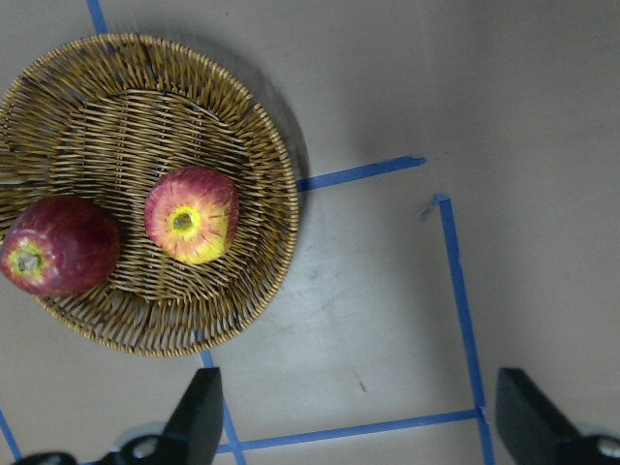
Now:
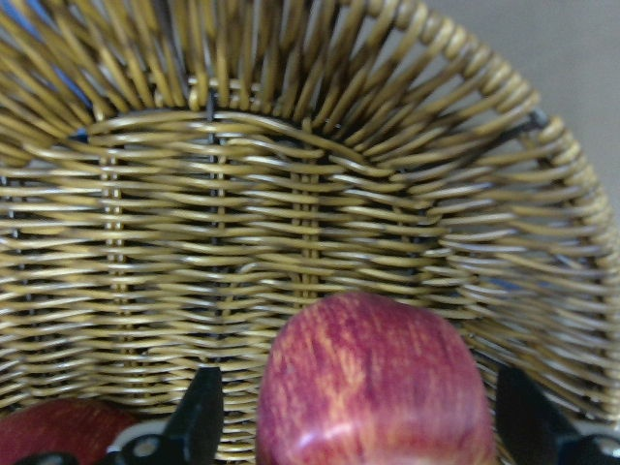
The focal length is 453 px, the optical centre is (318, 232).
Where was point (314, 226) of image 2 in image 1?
[199, 144]
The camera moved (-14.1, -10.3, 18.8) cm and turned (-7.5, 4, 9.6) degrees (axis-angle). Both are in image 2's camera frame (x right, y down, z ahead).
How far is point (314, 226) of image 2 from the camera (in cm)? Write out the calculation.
In image 1: (199, 144)
Lens distortion: small
Without the rotation = (199, 144) rotated by (7.5, -4, -9.6) degrees = (141, 103)
Parallax in x = 141 - 314 = -173 px
Pixels from centre = 141 - 318 = -177 px
Depth = (focal length * move right - pixels from centre * move ahead) / parallax = (453 * (-14.1) - (-177) * 18.8) / (-173) = (-6387.3 - (-3327.6)) / (-173) = -3059.7 / (-173) = 17.7 cm
